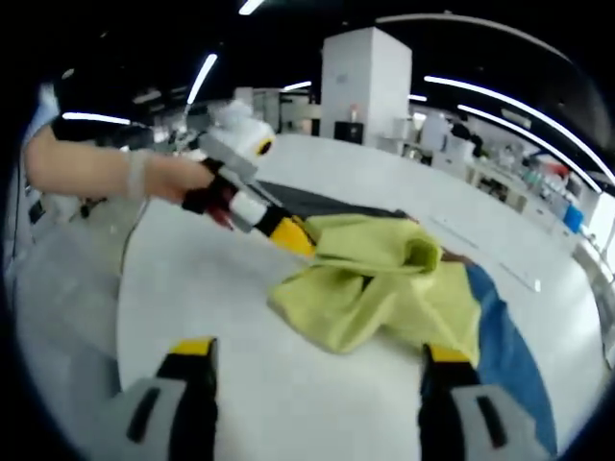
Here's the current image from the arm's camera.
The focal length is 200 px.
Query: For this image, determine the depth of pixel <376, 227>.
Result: Roughly 0.246 meters.
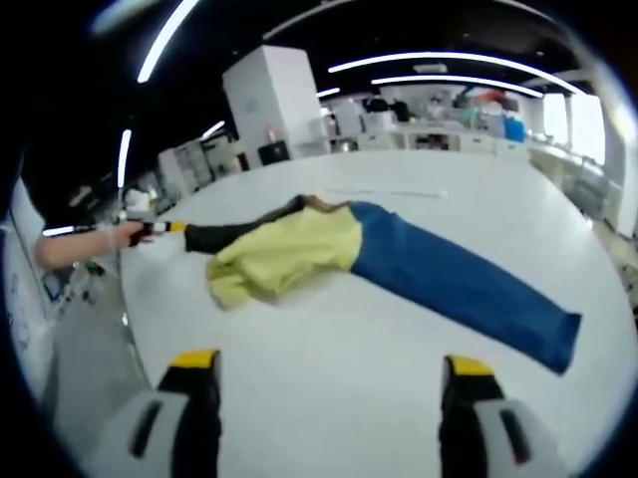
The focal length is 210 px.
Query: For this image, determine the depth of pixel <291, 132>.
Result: Roughly 2.502 meters.
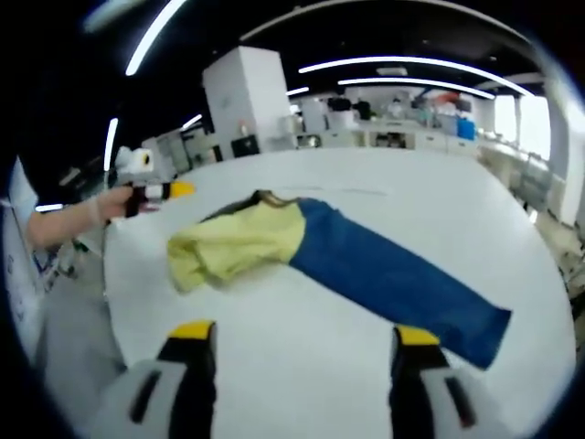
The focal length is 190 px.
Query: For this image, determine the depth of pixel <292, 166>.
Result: Roughly 0.777 meters.
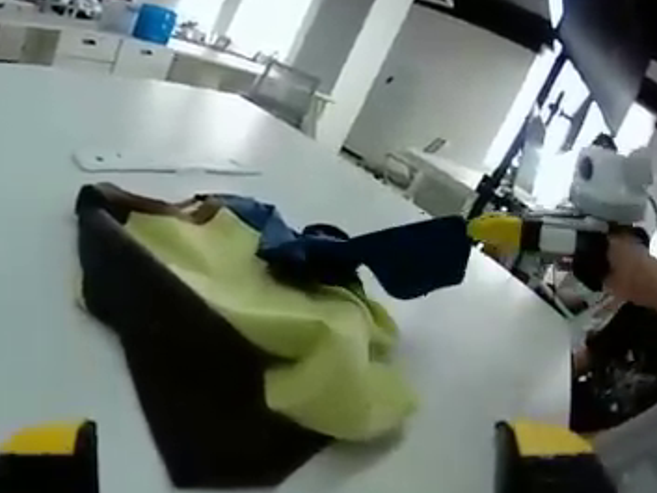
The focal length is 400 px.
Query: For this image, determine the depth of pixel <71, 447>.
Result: Roughly 0.074 meters.
